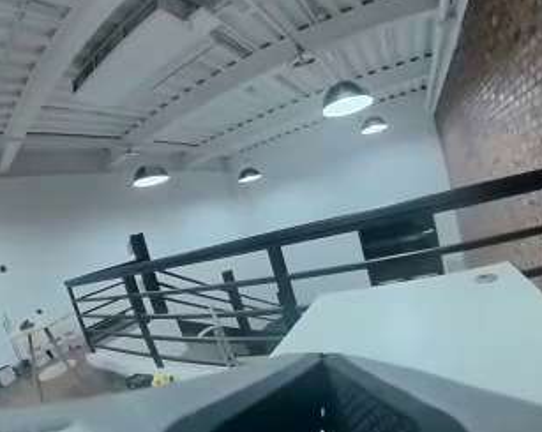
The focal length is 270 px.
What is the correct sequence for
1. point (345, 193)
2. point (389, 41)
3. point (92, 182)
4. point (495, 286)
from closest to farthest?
point (495, 286)
point (389, 41)
point (92, 182)
point (345, 193)

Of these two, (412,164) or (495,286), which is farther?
(412,164)

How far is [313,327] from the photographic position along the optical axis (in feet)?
2.177

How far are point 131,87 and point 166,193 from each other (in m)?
3.292

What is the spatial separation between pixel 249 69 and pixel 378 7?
163.7 cm

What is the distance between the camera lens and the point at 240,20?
2406 millimetres

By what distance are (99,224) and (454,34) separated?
574.5cm

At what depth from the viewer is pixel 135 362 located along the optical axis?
7.650 feet

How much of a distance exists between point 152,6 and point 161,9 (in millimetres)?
112

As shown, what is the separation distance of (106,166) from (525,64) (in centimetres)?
576.4

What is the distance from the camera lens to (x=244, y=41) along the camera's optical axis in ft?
9.152

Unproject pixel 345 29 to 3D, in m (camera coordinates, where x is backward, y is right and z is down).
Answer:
(-2.468, 0.720, -2.036)

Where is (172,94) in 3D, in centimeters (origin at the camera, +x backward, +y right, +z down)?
(-358.4, -142.6, -168.8)

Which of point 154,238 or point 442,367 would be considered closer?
point 442,367

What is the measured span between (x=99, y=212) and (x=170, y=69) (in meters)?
2.968

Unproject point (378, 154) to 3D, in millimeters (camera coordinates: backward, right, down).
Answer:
(-5519, 2357, -1400)

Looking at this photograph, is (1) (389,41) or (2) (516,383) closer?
(2) (516,383)

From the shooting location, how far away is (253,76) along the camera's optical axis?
306.3cm

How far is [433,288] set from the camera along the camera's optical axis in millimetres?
644

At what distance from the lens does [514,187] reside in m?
0.741

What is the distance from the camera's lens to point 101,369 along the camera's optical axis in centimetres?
247.5

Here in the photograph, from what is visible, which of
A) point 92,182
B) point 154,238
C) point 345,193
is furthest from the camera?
point 345,193

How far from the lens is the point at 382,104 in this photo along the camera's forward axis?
17.584ft
